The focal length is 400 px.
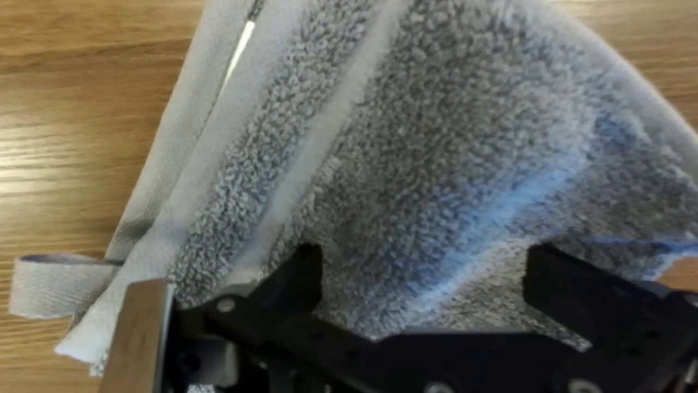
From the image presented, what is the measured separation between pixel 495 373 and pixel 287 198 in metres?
0.085

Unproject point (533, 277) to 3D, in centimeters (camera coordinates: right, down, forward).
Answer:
(6.8, 2.9, 14.9)

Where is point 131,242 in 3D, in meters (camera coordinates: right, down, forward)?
(-0.082, 0.016, 0.150)

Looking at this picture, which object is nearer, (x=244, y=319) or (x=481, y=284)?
(x=244, y=319)

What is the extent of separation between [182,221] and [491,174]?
0.345ft

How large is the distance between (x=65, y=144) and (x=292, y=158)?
84mm

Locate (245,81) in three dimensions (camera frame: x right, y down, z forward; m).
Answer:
(-0.033, -0.036, 0.123)

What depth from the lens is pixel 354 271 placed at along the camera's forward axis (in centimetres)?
14.8

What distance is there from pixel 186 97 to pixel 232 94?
0.069ft

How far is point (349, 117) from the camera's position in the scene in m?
0.129

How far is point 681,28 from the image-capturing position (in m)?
0.129

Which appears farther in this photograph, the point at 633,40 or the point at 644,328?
the point at 633,40

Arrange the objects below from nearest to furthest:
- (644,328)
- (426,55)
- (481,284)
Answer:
(644,328) < (426,55) < (481,284)

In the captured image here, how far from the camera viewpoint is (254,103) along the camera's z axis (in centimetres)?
12.5

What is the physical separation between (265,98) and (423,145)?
5.2 centimetres

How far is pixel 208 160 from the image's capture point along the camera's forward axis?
0.434 feet

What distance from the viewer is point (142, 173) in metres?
0.143

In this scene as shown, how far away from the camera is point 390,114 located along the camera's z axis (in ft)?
0.420

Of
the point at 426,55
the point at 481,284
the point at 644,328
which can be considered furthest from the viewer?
the point at 481,284

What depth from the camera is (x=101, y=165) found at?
14.6 cm

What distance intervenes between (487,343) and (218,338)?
6.3 cm

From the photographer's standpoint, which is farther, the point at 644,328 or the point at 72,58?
the point at 72,58

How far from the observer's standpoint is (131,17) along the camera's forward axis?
132 millimetres
